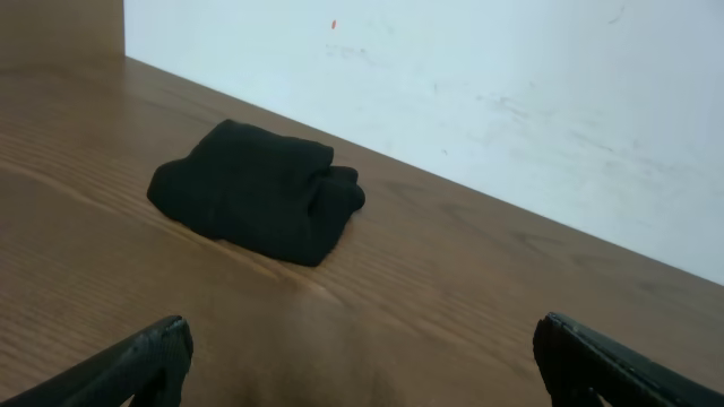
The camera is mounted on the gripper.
<question>Is the breadth of the dark cloth located at (255, 191) smaller than 10 cm? True or false?</question>
<answer>False</answer>
